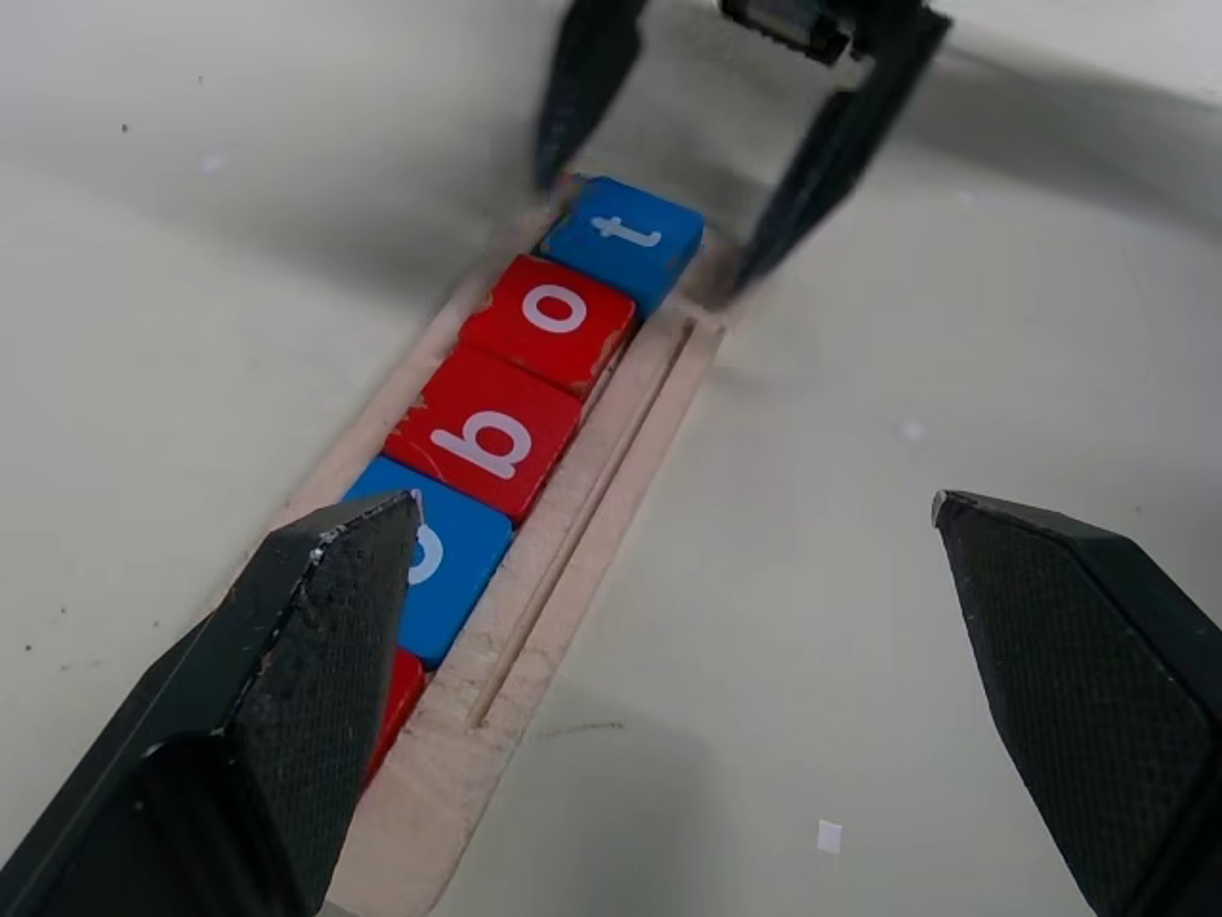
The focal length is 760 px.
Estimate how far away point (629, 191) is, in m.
0.184
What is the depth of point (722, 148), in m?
0.210
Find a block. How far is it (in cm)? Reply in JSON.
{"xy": [548, 319], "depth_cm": 16.9}
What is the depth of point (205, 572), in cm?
13.2
